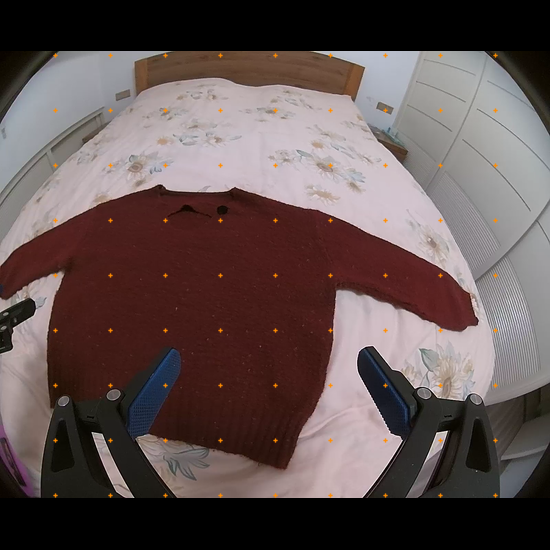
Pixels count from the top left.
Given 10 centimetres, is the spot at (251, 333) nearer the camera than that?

no

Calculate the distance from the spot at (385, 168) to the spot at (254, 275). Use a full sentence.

The Euclidean distance from the spot at (385, 168) to the spot at (254, 275) measures 72.3 centimetres.

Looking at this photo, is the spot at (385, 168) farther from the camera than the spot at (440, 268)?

yes

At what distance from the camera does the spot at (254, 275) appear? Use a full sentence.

In camera coordinates, the spot at (254, 275) has a depth of 32.1 centimetres.

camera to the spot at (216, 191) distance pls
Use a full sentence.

The distance between the camera and the spot at (216, 191) comes out to 42.0 centimetres.

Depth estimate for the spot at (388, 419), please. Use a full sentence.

From where the picture was taken, the spot at (388, 419) is about 6.8 centimetres away.

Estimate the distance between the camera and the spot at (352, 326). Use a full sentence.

The spot at (352, 326) appears at a camera distance of 30.7 centimetres.

